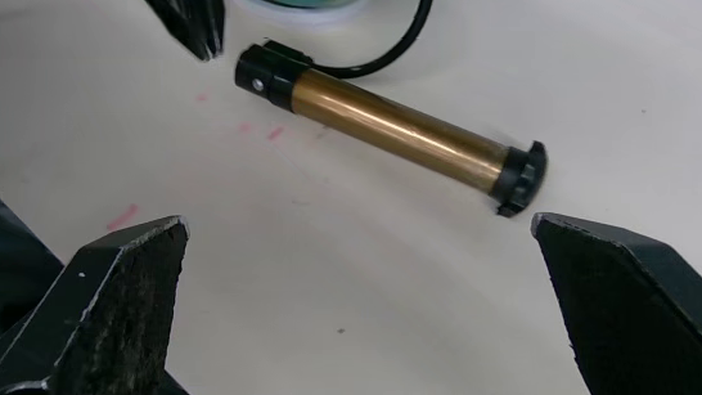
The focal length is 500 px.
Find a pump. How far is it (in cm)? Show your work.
Pixel: (396, 129)
Edges: (235, 71), (540, 187)
Apparent size = sqrt((540 - 235)^2 + (187 - 71)^2) = 326 px
Actual size: about 18.6 cm
Distance from the camera = focal length * actual size / apparent size = 500 * 18.6 / 326 = 28.5 cm
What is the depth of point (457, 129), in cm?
28.2
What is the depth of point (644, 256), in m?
0.072
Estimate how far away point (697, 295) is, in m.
0.065
